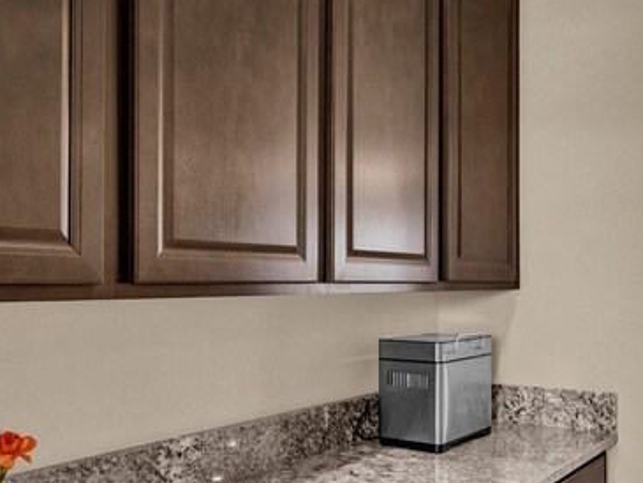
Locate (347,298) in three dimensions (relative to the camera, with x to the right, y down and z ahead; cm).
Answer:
(8, 17, 210)

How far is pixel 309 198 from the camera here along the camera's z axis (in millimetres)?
1487

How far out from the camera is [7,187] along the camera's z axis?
3.29 ft

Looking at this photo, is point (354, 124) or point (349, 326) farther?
point (349, 326)

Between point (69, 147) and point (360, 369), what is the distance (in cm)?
129

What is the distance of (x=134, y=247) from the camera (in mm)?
1145

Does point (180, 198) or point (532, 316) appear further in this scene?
point (532, 316)

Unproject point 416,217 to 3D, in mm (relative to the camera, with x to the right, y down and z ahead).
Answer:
(241, -60, 1820)

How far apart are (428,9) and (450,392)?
102 cm

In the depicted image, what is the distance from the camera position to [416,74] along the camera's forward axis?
6.05ft

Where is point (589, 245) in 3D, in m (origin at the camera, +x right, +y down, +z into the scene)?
(0.82, 0.01, 2.15)

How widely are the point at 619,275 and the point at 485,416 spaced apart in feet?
1.90

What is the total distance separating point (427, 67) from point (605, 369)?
3.40ft

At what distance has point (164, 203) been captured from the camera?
1.19 meters

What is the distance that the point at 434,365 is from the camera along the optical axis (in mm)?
1921

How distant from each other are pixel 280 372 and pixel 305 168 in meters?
0.62

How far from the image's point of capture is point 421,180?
72.7 inches

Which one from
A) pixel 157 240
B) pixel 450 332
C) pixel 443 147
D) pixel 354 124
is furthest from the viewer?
pixel 450 332

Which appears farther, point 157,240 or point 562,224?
point 562,224

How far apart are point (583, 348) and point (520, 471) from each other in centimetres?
59

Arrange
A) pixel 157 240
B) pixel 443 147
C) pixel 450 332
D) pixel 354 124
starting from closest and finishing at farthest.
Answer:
pixel 157 240 < pixel 354 124 < pixel 443 147 < pixel 450 332

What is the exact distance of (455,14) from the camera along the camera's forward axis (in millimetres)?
2001

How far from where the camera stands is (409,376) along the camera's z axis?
198 cm
